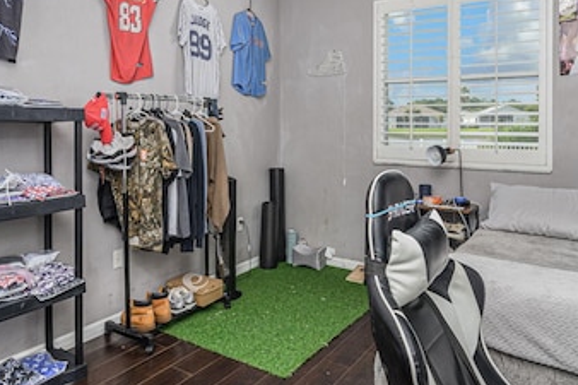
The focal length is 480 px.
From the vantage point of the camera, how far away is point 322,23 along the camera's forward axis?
4343 mm

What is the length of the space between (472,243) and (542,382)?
2.99 feet

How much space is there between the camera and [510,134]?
3.57 meters

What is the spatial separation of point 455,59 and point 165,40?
88.9 inches

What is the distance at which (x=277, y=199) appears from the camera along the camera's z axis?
4529 mm

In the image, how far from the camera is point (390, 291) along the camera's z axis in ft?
3.54

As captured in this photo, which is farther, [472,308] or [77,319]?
[77,319]

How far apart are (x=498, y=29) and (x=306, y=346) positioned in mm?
2658

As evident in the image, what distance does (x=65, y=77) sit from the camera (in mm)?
2745

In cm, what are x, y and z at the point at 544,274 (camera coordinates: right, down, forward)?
(115, 36, 222)

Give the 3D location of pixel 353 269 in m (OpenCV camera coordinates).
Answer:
(0.56, 0.66, 4.34)

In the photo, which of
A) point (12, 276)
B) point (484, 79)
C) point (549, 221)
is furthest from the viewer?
point (484, 79)

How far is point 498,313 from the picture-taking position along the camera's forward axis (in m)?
2.07

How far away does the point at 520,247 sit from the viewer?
2.72 metres

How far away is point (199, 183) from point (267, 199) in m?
1.47

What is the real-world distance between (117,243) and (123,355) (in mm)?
698

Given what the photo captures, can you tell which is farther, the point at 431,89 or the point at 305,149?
the point at 305,149

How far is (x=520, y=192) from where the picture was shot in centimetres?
325

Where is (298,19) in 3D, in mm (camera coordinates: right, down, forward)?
(90, -1685, 4470)

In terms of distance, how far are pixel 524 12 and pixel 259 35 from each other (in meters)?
2.17

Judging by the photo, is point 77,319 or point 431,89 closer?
point 77,319

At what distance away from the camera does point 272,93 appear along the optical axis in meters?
4.57

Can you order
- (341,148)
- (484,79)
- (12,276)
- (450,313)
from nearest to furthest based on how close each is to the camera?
(450,313) < (12,276) < (484,79) < (341,148)
